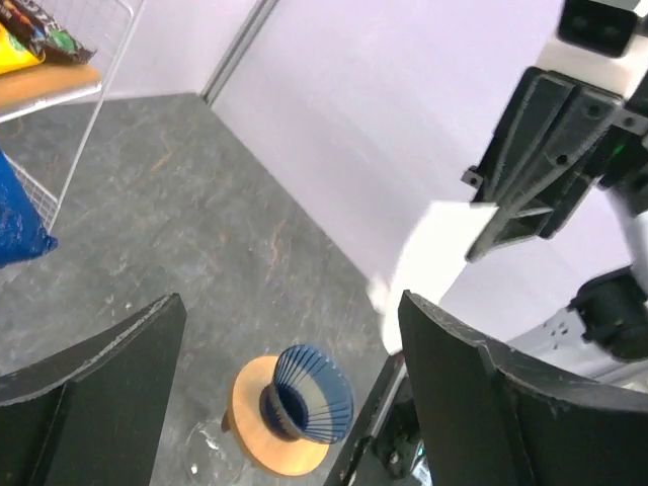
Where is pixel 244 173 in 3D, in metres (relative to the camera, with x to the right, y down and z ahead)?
(-0.169, -0.147, 0.919)

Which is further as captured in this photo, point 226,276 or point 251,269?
point 251,269

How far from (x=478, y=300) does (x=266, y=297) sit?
0.481 m

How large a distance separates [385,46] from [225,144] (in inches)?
15.08

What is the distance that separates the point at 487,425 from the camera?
0.269 feet

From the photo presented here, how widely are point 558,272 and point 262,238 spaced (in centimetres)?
57.4

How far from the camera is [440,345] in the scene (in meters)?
0.108

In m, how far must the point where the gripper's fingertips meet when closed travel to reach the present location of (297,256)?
0.714

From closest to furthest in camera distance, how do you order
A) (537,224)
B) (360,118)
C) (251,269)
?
(537,224) → (251,269) → (360,118)

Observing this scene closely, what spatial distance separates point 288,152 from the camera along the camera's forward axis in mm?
1013

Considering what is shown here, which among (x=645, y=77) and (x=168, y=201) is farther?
(x=168, y=201)

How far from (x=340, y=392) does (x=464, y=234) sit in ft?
0.819

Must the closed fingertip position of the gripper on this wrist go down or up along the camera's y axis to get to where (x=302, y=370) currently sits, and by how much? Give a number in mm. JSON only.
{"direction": "down", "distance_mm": 115}

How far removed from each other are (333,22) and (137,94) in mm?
417

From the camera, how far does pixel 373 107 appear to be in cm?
90.4

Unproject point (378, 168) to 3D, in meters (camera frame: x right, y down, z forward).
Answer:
(0.114, -0.159, 0.942)

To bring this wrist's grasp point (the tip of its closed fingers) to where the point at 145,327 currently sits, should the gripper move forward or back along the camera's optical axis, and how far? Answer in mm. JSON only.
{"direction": "back", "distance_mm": 45}

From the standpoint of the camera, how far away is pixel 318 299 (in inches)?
32.36

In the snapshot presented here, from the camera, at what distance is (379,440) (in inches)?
27.35

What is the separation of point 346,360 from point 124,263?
405mm

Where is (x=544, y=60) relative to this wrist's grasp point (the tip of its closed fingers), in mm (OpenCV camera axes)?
(156, -139, 146)

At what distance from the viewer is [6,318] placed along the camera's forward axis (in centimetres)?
45.3

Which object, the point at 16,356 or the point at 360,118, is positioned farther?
the point at 360,118

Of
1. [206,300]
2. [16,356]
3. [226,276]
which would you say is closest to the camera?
[16,356]

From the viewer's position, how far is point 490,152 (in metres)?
0.337

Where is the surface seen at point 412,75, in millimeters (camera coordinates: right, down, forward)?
(169, -323, 854)

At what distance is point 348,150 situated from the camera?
0.955 m
